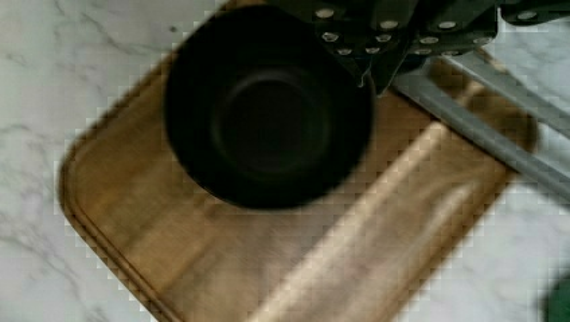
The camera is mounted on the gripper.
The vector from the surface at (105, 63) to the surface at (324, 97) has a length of 9 inches.
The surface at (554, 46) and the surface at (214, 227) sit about 15 inches from each other.
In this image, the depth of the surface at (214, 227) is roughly 15 inches.
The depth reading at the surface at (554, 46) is 17 inches.
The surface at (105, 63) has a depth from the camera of 16 inches.
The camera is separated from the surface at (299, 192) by 14 inches.
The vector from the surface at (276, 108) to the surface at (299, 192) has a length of 4 inches.
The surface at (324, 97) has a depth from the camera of 15 inches.
